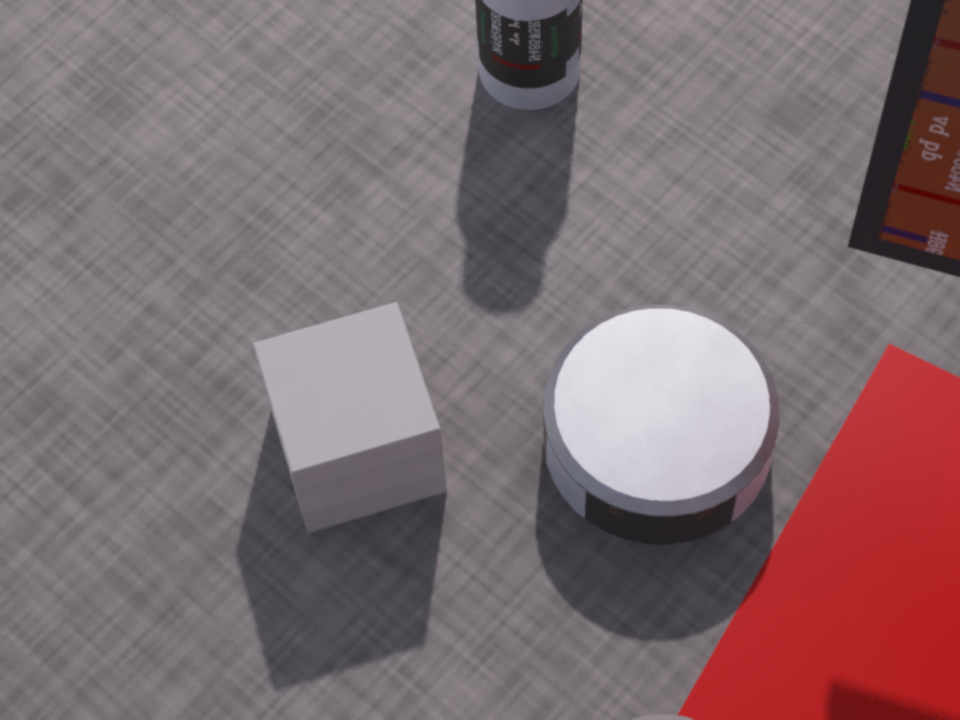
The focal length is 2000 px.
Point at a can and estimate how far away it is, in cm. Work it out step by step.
Pixel: (659, 424)
Opposite edges: (661, 305), (661, 544)
Apparent size = 544 - 305 = 239 px
Actual size ≈ 8.8 cm
Distance = focal length · actual size / apparent size = 2000 · 8.8 / 239 = 73.6 cm
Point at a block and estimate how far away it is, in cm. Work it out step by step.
Pixel: (353, 416)
Opposite edges: (327, 322), (382, 510)
Apparent size = √((382 - 327)² + (510 - 322)²) = 196 px
Actual size ≈ 7.4 cm
Distance = focal length · actual size / apparent size = 2000 · 7.4 / 196 = 75.5 cm
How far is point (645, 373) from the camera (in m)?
0.723
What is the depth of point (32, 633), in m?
0.721
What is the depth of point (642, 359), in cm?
72.5
